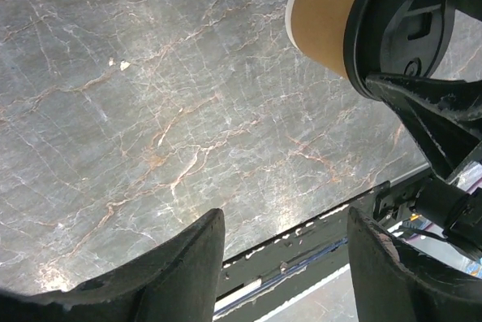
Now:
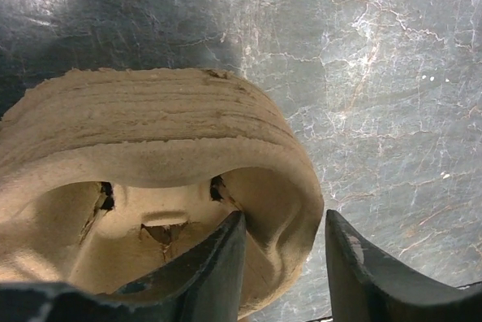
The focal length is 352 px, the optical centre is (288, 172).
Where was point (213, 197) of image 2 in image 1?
out of view
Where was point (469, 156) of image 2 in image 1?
[135, 27]
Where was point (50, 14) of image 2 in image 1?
out of view
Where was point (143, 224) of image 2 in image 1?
out of view
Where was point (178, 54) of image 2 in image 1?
out of view
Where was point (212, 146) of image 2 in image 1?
out of view
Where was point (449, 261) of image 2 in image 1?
[277, 181]
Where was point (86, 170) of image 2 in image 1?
out of view
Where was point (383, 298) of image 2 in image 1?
on the gripper
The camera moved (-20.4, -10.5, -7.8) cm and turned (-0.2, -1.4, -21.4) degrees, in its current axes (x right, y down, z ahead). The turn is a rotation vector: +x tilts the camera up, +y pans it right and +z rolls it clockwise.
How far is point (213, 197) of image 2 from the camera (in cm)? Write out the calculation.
In image 1: out of view, so can't triangulate
Depth by eye ≈ 14.7 cm
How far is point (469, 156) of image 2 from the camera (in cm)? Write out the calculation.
In image 1: (135, 27)
Lens distortion: small
Corrected for the turn = (135, 27) rotated by (0.2, 1.4, 21.4) degrees = (208, -17)
Parallax in x = 208 - 469 = -261 px
Pixels from centre = 208 - 288 = -80 px
Depth = (focal length * move right - pixels from centre * move ahead) / parallax = (352 * (-20.4) - (-80) * (-7.8)) / (-261) = (-7180.8 - 624) / (-261) = -7804.8 / (-261) = 29.9 cm
